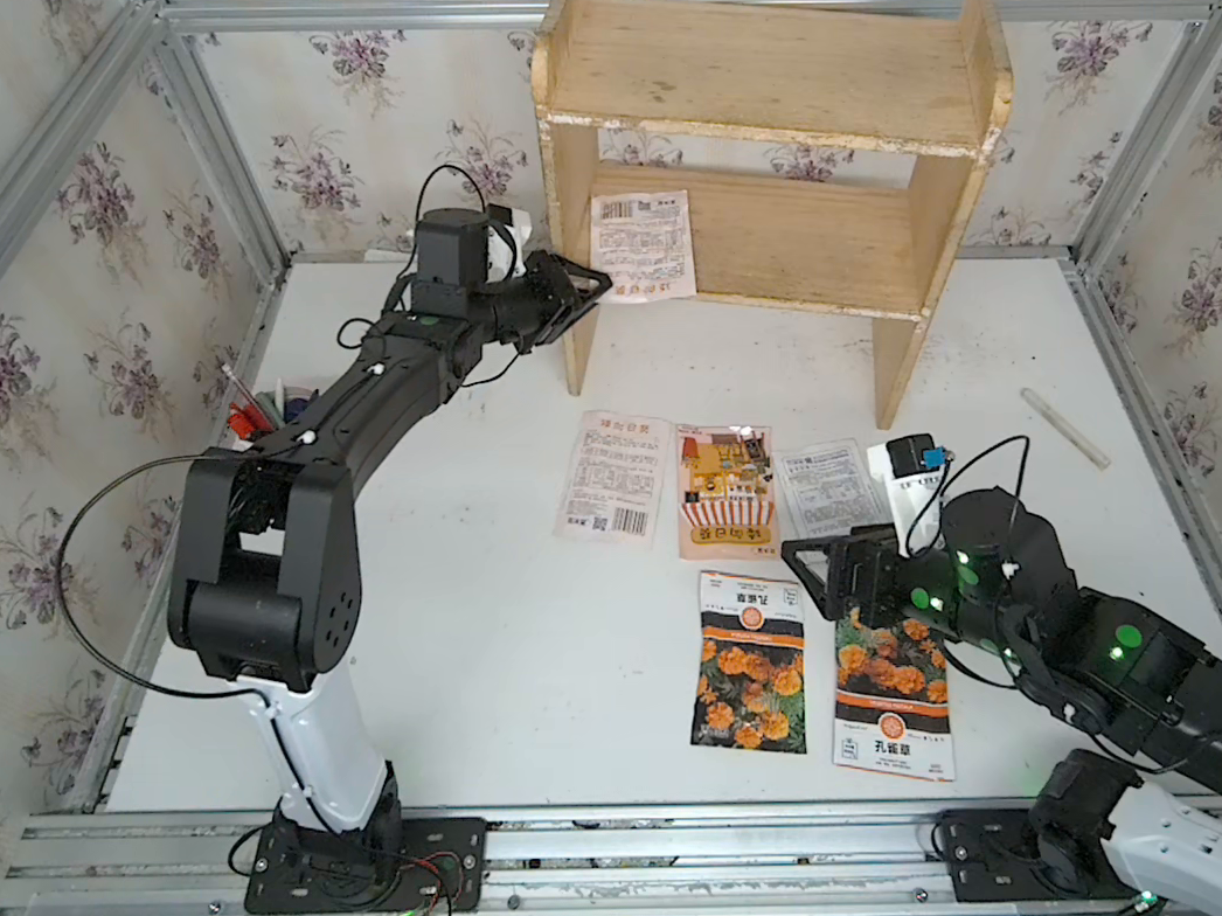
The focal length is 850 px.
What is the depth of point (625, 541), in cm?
95.0
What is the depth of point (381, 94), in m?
1.071
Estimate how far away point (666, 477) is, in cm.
100.3
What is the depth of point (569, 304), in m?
0.812
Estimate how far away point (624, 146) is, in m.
1.146
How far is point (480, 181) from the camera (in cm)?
117.7
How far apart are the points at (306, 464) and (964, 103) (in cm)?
61.1
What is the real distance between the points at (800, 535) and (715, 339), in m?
0.296
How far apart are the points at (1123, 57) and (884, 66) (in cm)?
43.8
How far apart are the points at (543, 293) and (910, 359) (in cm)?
41.5
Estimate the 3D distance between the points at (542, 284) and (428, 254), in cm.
12.7
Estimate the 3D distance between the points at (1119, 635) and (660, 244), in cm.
57.1
